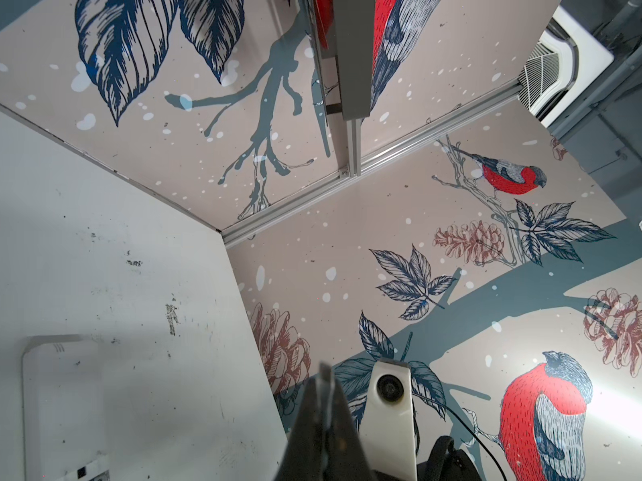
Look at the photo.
(1) From where the camera is, is point [416, 222] the more distant one compared to point [181, 355]?
(1) No
(2) Yes
Solution: (2) Yes
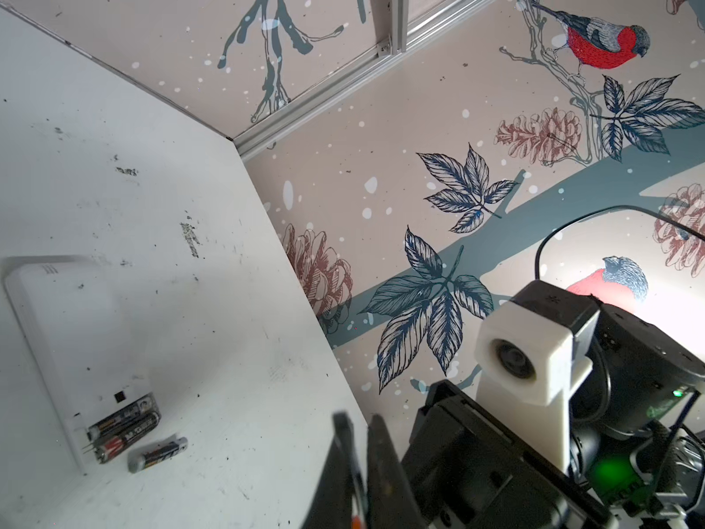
(2) From where the camera is, is point [5, 432] the more distant one compared to point [152, 242]?
(1) Yes
(2) No
Solution: (2) No
